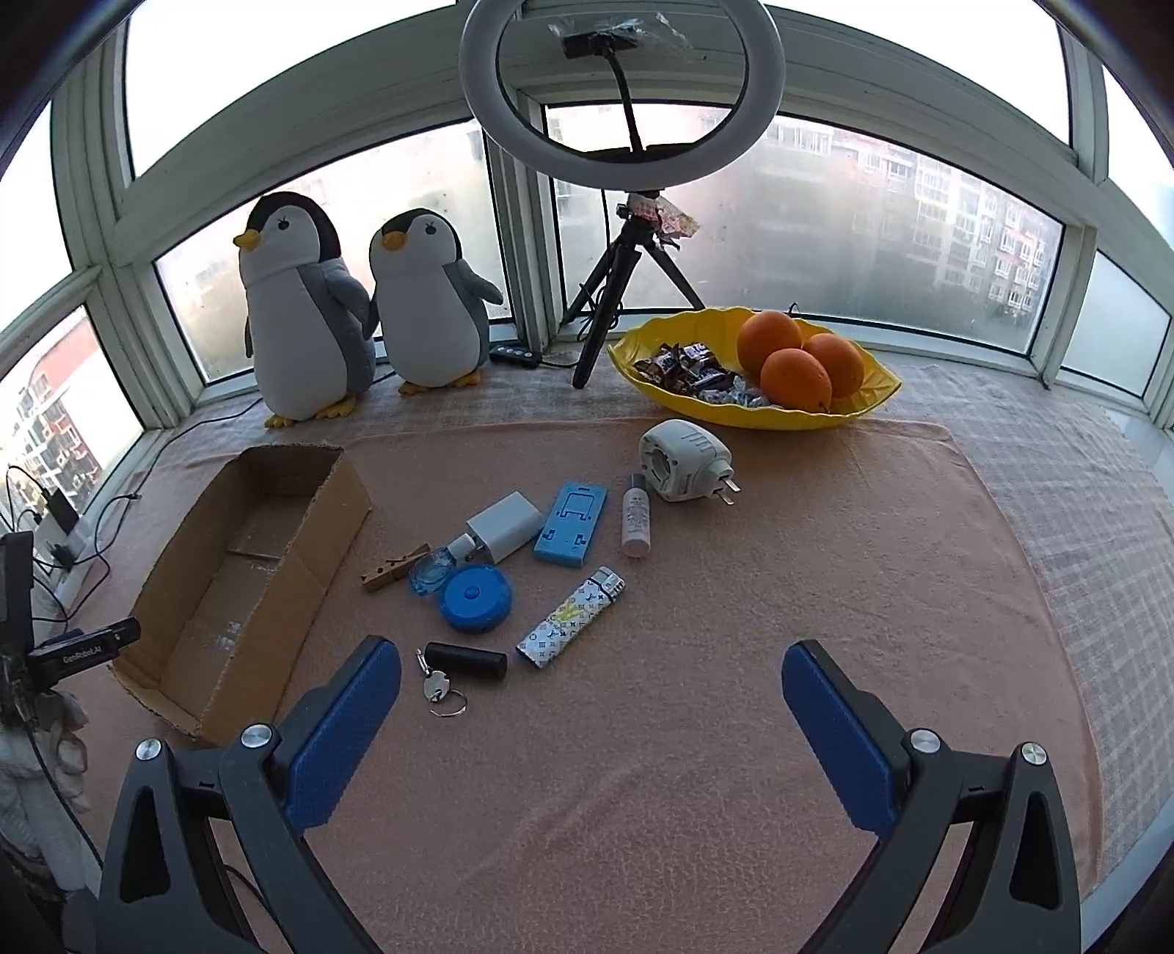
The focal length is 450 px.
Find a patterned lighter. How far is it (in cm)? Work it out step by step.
Location: (601, 588)
Edges: (527, 659), (617, 574)
Size in the image = √((617 - 527)² + (659 - 574)²) = 124 px
Actual size ≈ 8.0 cm
Distance from the camera = focal length × actual size / size in the image = 450 × 8.0 / 124 = 29.0 cm
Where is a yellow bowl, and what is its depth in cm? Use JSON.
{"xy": [715, 326], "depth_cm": 48.3}
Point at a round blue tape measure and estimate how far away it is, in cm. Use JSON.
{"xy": [475, 601], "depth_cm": 28.7}
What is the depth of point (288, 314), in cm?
40.5
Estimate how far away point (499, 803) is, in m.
0.209
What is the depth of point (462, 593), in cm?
29.1
